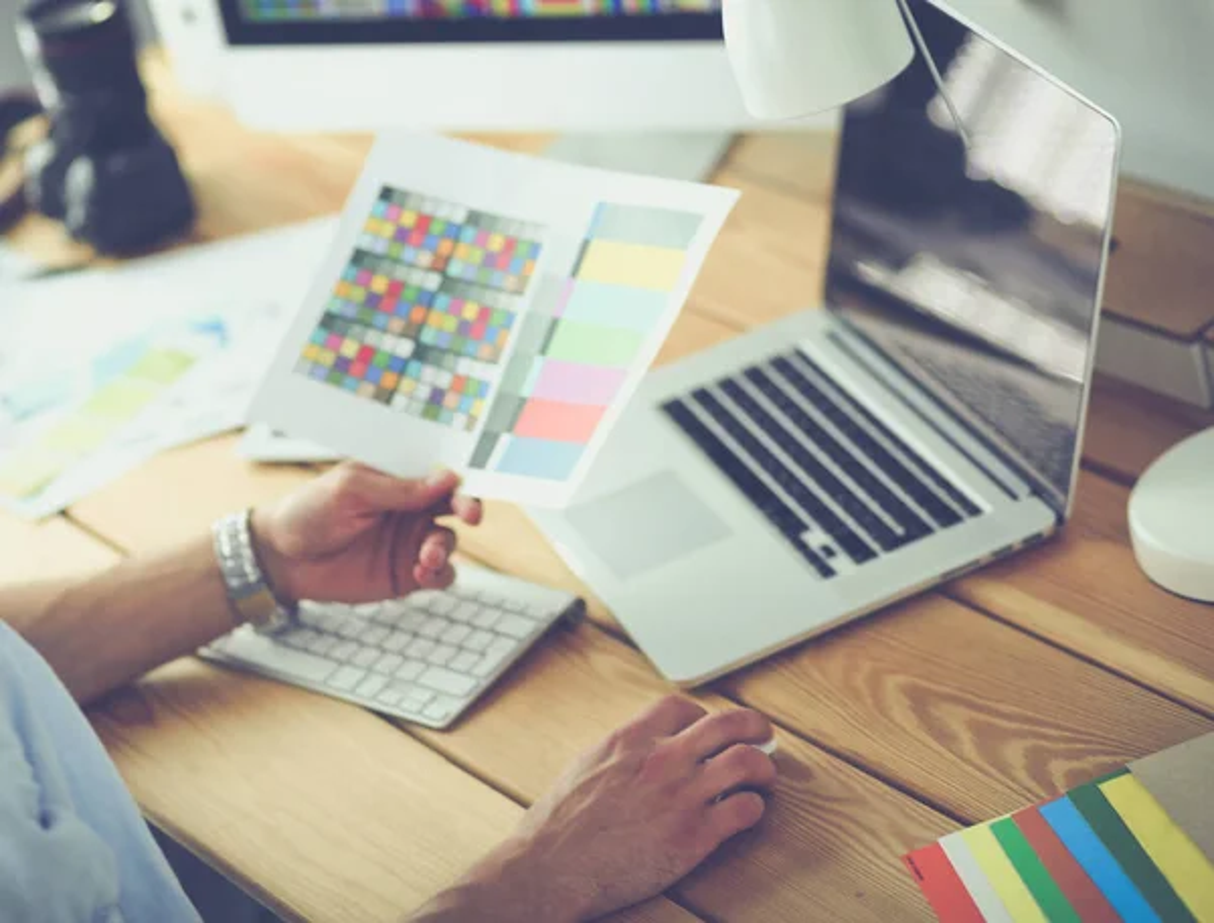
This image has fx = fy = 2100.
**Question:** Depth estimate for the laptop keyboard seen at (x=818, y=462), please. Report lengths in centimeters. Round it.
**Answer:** The depth is 131 cm.

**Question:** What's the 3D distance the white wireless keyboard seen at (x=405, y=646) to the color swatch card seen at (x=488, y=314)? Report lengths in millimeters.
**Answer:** Around 212 mm, point to point.

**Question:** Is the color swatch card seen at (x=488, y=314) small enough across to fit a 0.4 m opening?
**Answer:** Yes.

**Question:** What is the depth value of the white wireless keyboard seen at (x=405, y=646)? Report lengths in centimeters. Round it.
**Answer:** 126 cm.

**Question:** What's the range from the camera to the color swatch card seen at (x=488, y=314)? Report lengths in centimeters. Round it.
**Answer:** Around 130 cm.

